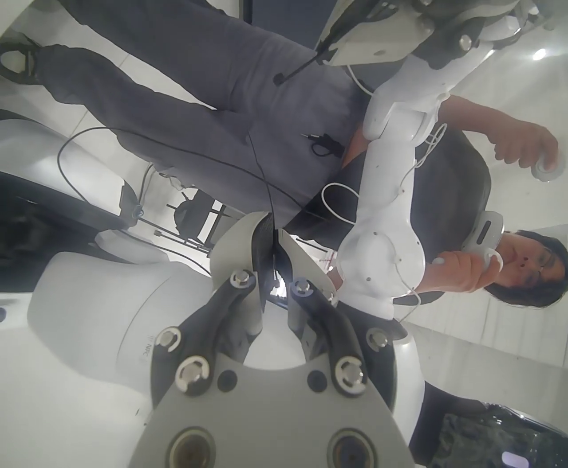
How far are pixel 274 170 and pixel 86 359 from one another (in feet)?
1.410

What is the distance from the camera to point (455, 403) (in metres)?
0.321

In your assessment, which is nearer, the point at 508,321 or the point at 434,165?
the point at 434,165

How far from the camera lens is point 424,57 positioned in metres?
0.112

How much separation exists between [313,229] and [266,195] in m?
0.141

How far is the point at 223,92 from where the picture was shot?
0.463m

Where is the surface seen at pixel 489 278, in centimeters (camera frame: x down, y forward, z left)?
(8.5, 36.5, -39.8)

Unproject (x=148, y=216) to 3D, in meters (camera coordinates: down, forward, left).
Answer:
(-0.108, 1.341, 0.841)

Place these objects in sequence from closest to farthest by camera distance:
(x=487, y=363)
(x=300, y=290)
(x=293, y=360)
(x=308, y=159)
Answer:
(x=300, y=290)
(x=293, y=360)
(x=308, y=159)
(x=487, y=363)

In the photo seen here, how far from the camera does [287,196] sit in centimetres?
44.1

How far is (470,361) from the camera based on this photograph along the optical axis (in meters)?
2.377

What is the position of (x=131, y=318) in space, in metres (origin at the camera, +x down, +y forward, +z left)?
(0.119, 0.274, 0.197)

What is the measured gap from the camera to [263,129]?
43.3 cm

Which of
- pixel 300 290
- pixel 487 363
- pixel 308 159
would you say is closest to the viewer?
pixel 300 290

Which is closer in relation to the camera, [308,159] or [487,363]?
[308,159]

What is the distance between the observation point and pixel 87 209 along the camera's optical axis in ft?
2.108

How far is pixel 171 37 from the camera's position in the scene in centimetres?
44.0

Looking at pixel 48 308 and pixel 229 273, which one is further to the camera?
pixel 48 308

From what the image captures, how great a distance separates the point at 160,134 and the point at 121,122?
0.380ft

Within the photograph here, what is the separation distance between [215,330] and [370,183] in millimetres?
333

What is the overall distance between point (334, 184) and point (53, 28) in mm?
984

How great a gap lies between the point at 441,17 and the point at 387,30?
2.7cm

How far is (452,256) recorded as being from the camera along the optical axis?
14.80 inches
